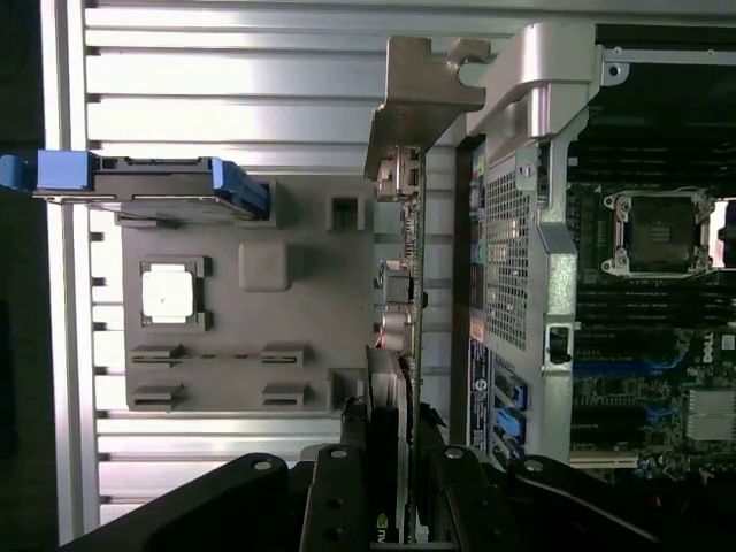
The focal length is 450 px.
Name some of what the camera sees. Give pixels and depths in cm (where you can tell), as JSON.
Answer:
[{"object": "chip", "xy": [170, 291], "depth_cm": 37.8}, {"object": "metal bracket", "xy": [428, 104]}, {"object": "case", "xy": [506, 254], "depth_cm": 30.3}, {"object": "card", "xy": [403, 289]}, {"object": "hard drive", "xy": [151, 190], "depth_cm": 24.2}, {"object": "tray", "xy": [231, 334], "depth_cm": 39.8}]

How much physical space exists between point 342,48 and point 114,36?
198 mm

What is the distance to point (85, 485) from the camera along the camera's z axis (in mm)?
410

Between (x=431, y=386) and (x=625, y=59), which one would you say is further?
(x=431, y=386)

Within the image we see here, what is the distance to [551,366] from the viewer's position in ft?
0.792

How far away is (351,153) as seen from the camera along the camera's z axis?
1.306 ft

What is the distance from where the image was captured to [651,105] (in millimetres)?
322

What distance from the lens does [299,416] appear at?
16.12 inches

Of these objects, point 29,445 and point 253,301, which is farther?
point 29,445

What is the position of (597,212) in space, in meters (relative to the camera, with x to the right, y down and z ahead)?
(0.198, -0.060, 0.388)

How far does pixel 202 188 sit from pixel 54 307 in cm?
25.6

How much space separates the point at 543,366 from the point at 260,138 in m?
0.297

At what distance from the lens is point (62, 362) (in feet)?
1.313

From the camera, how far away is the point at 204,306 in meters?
0.395

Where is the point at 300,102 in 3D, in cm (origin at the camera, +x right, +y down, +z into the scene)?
(-5.8, -15.6, 39.5)

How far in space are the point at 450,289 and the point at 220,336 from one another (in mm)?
208

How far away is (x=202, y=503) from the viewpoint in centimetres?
8.4

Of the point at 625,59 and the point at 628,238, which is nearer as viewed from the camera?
the point at 625,59
